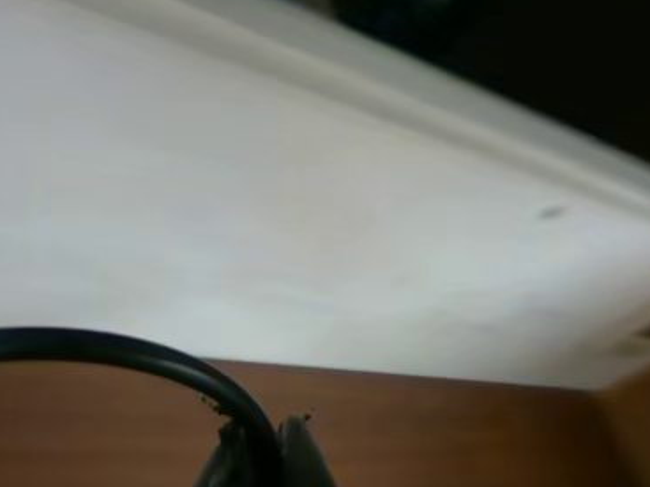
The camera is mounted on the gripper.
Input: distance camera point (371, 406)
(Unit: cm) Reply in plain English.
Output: The distance from the camera to point (371, 406) is 74.4 cm.
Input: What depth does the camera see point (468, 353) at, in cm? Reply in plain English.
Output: In camera coordinates, point (468, 353) has a depth of 81.4 cm.
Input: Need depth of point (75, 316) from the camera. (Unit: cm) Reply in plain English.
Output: Looking through the camera, point (75, 316) is about 52.5 cm away.
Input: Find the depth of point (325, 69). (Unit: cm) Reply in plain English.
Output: Along the camera's viewing axis, point (325, 69) is 39.0 cm out.
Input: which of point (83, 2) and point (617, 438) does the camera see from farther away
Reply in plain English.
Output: Ranking point (83, 2) and point (617, 438) by depth, the farther comes out as point (617, 438).
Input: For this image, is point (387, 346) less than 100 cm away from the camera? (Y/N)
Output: Y
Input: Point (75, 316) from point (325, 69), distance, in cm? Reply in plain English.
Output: The 3D distance between point (75, 316) and point (325, 69) comes to 33.1 cm.
